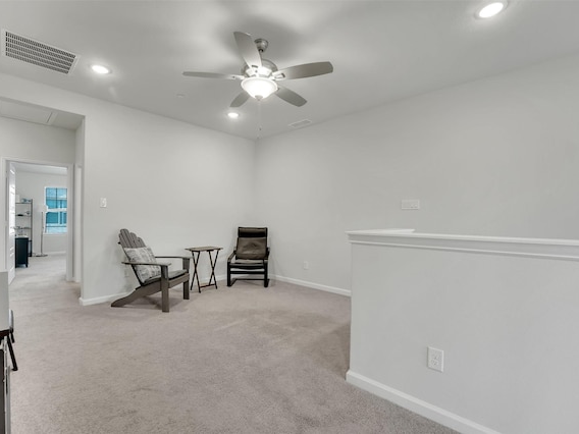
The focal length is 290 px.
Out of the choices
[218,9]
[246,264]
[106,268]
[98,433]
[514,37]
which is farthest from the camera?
[246,264]

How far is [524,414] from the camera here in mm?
1439

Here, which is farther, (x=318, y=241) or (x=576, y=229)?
(x=318, y=241)

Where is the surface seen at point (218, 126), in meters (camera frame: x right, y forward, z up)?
(-1.20, 4.83, 1.52)

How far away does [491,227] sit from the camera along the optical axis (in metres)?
3.15

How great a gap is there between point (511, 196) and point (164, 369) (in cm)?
361

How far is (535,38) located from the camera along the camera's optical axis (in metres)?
2.49

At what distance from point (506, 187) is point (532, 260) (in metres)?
2.03

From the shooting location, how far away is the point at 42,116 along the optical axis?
407cm

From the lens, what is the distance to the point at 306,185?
4904 millimetres

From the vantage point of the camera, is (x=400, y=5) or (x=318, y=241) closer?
(x=400, y=5)

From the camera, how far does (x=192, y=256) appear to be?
4.70 meters

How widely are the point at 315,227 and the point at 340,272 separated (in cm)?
83

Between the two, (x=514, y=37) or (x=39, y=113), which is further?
(x=39, y=113)

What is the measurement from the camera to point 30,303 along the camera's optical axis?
3632 mm

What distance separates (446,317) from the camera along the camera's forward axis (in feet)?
5.48

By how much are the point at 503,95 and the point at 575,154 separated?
2.87ft

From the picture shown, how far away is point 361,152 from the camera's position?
423 centimetres

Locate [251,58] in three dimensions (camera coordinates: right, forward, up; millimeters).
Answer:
(-295, 2196, 1207)

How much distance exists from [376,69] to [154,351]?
11.2ft

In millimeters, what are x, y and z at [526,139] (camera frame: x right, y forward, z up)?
(2364, 2985, 779)

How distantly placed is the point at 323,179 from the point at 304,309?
6.77ft

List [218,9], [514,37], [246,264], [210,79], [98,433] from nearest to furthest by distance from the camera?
[98,433]
[218,9]
[514,37]
[210,79]
[246,264]
